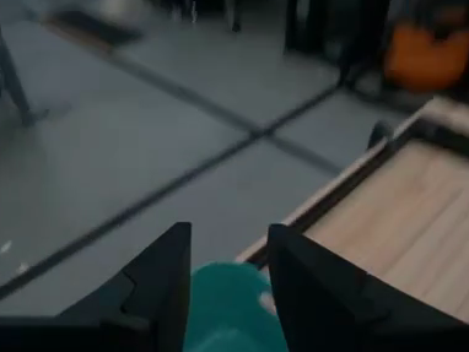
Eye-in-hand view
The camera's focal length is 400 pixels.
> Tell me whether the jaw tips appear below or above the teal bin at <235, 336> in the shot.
Above.
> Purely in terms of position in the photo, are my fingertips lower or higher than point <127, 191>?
Lower.
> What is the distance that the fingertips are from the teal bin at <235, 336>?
Roughly 43.8 centimeters.
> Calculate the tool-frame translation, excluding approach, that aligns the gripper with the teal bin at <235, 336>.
3.3 centimeters to the right, 30.9 centimeters down.
